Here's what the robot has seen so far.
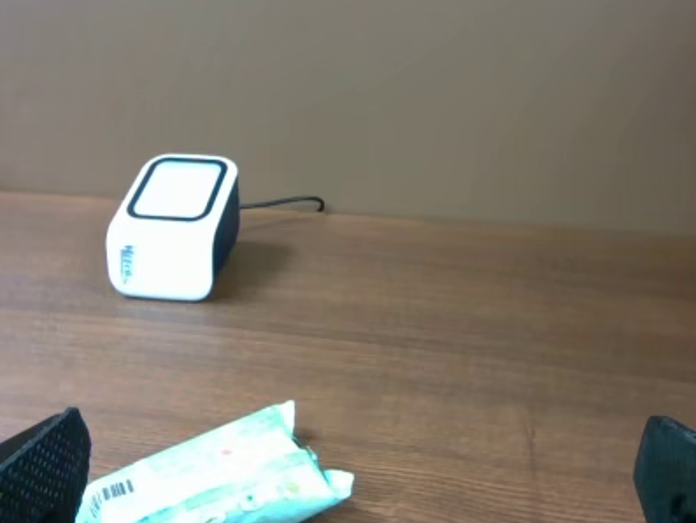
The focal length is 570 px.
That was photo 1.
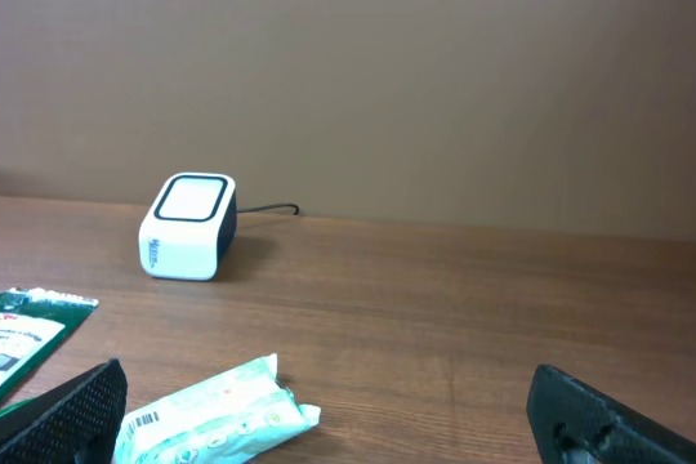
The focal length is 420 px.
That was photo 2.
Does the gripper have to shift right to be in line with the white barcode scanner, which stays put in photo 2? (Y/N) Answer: N
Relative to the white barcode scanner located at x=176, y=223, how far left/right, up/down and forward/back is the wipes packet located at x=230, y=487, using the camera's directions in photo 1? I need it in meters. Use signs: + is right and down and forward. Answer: [0.088, 0.126, -0.190]
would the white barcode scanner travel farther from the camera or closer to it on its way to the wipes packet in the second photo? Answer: closer
